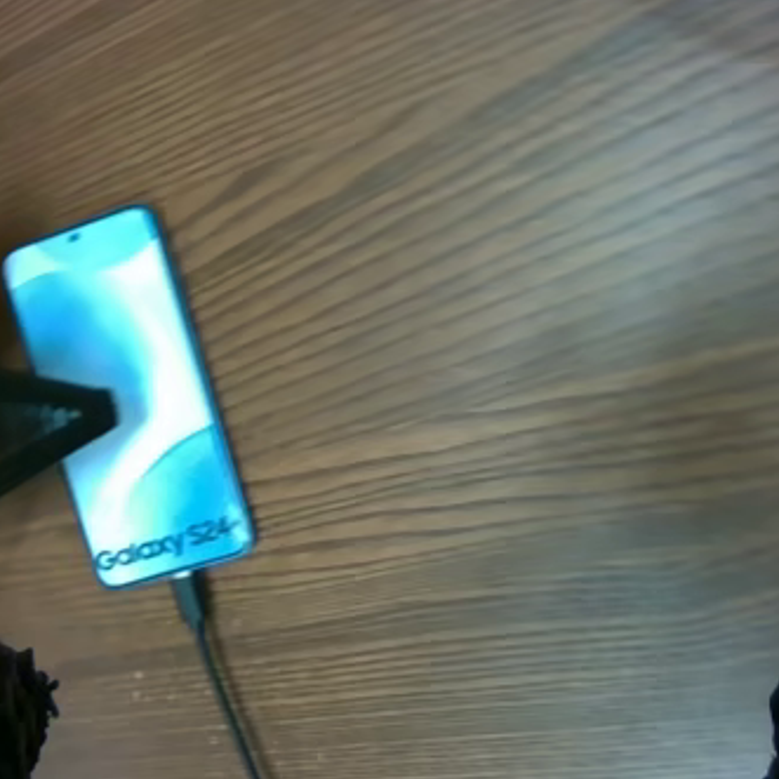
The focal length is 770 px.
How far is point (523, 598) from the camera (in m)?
0.302
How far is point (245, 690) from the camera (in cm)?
34.8
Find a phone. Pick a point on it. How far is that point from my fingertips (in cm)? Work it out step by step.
Where the fingertips would meet: pixel (422, 689), depth ≈ 9.5 cm
Phone: pixel (92, 285), depth ≈ 33.7 cm
Ahead = object depth − fingertip depth = 33.7 − 9.5 = 24.2 cm
Right of the fingertips ≈ -14.6 cm
Down from the fingertips ≈ -8.9 cm
Total distance = √(ahead² + right² + down²) = √(24.2² + (-14.6)² + (-8.9)²) = 29.6 cm
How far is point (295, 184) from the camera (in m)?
0.312
